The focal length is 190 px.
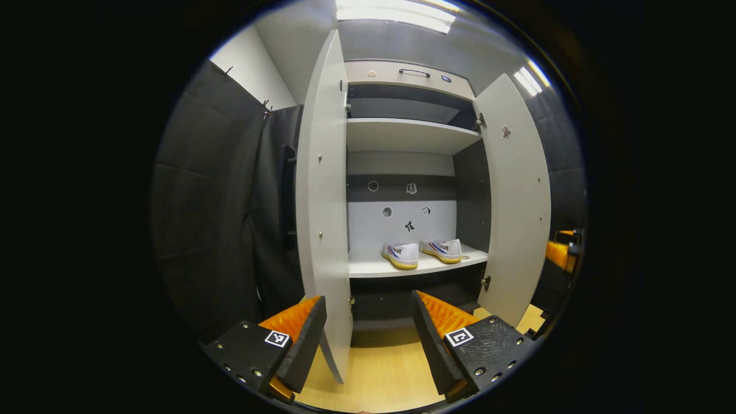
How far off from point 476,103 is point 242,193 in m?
1.551

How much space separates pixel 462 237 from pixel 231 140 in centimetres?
162.6

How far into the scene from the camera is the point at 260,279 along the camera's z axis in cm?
120.3

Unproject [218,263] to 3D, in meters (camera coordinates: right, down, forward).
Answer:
(-1.006, 0.408, 0.884)

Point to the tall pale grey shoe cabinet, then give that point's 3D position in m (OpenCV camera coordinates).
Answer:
[411,135], at (0.157, -0.297, 0.581)

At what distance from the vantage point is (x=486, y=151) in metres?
0.525

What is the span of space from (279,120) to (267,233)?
3.319 feet

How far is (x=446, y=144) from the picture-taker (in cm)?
65.0

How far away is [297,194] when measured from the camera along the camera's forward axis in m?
0.188

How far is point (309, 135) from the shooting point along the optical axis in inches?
7.40

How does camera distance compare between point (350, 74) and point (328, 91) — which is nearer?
point (328, 91)

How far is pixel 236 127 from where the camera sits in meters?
0.999

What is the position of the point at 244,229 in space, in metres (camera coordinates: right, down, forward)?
(-0.939, 0.167, 1.178)

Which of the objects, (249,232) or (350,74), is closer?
(350,74)

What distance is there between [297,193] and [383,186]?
1.977 feet

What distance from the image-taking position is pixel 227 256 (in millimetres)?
987

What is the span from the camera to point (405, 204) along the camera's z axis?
2.544ft
